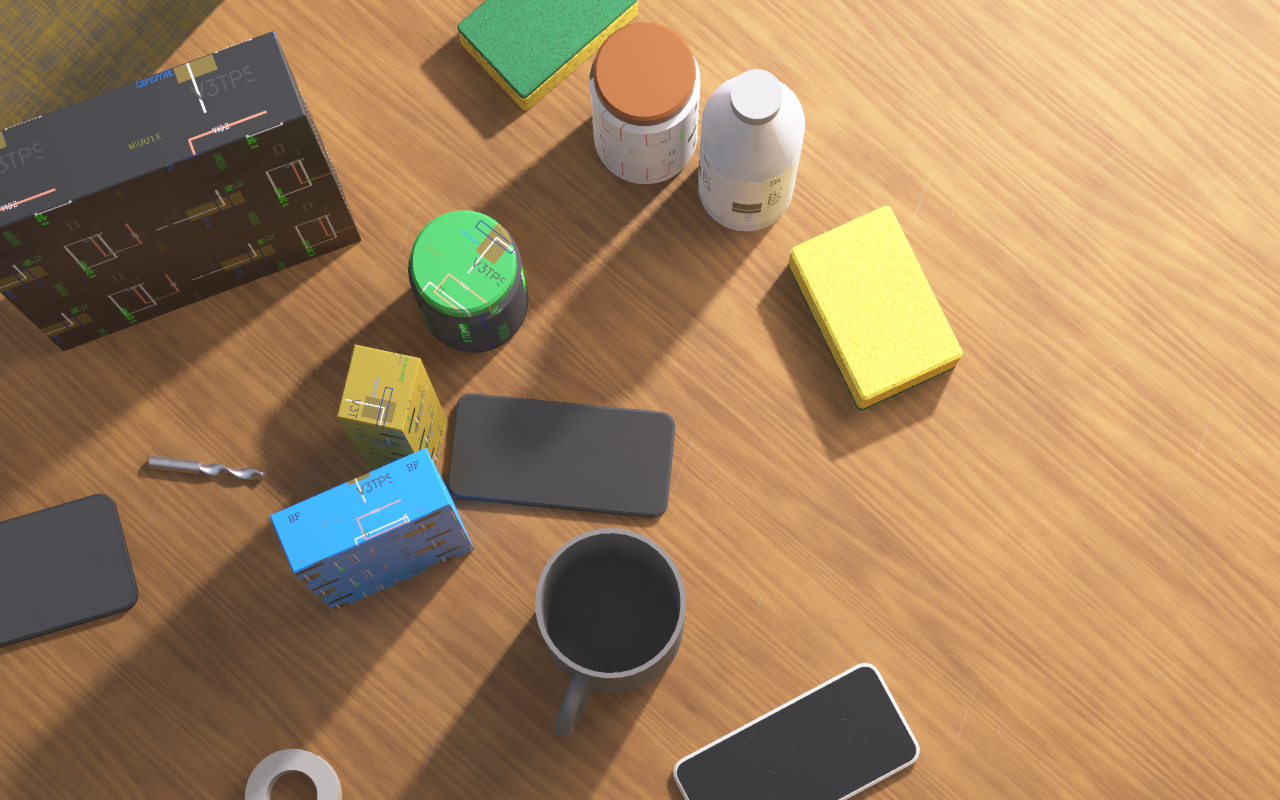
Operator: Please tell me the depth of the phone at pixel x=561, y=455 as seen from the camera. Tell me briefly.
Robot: From the lens, the phone at pixel x=561, y=455 is about 1.7 m away.
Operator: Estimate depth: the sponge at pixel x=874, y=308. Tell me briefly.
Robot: The sponge at pixel x=874, y=308 is at a depth of 1.6 m.
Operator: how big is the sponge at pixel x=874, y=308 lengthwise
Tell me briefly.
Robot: The estimate for the length of the sponge at pixel x=874, y=308 is 0.1 m.
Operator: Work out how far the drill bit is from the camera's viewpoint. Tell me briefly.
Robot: The distance from the camera to the drill bit is 1.7 m.
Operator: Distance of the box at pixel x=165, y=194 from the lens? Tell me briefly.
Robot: From the lens, the box at pixel x=165, y=194 is about 1.5 m away.
